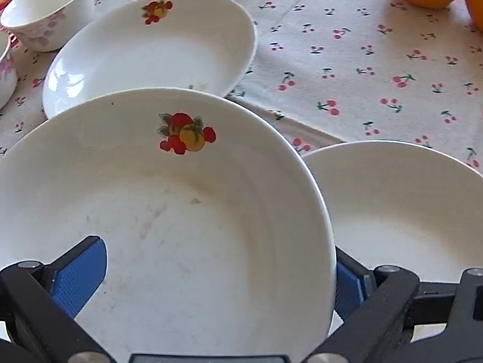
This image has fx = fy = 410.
### Which lies at the greater depth: the white bowl @ (67, 5) or the large plate @ (215, 234)? Tell me briefly.
The white bowl is further away.

### From the smaller dish @ (170, 40), how far is the white bowl @ (67, 5)? Tell me briefly.
Close to 4.4 inches.

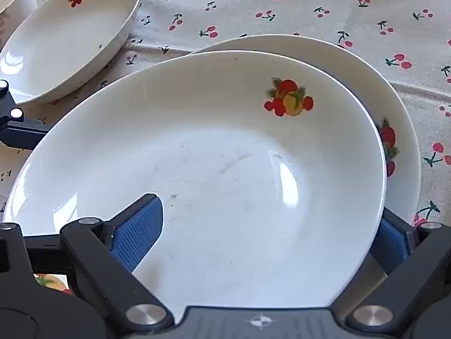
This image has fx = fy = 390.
### Which lies at the greater depth: the white bowl @ (80, 28) or the fruit motif @ (289, 98)? Tell me briefly.
The white bowl is further away.

### From the white bowl @ (80, 28), how far is the fruit motif @ (289, 98)? Tell me briefly.
Close to 12.2 inches.

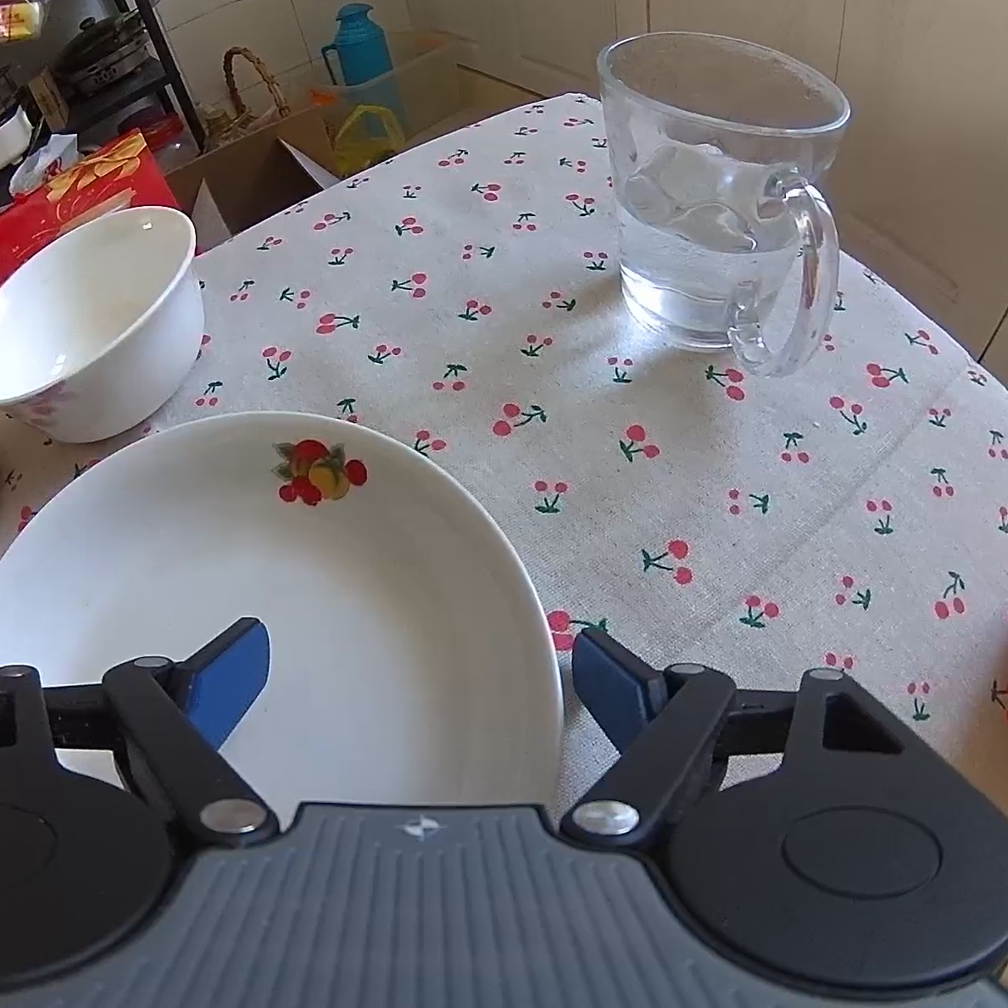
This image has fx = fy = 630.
### Which lies at the greater depth: the white bowl @ (91, 336) or the fruit motif @ (313, 470)? Tell me briefly.
The white bowl is further away.

### From the fruit motif @ (313, 470), how far is the white bowl @ (91, 336)? Tell me briefly.
Close to 6.3 inches.

